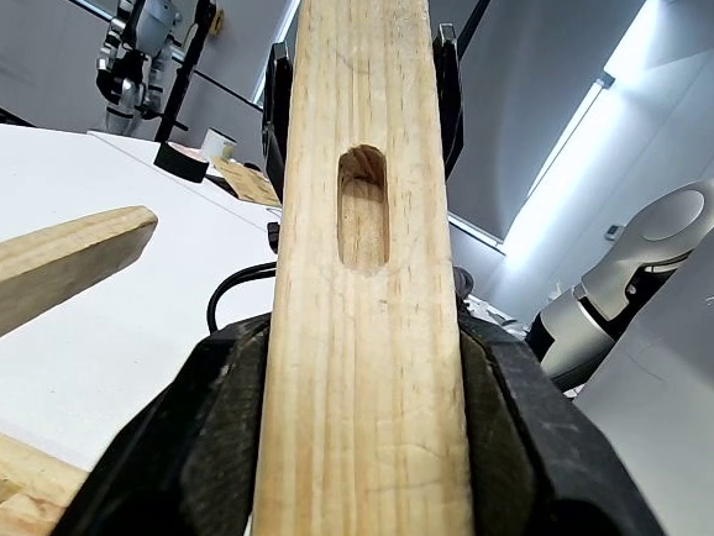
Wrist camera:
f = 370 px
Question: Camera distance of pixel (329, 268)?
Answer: 8.3 centimetres

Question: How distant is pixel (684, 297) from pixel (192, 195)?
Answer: 74.3 centimetres

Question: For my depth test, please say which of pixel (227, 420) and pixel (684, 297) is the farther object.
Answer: pixel (684, 297)

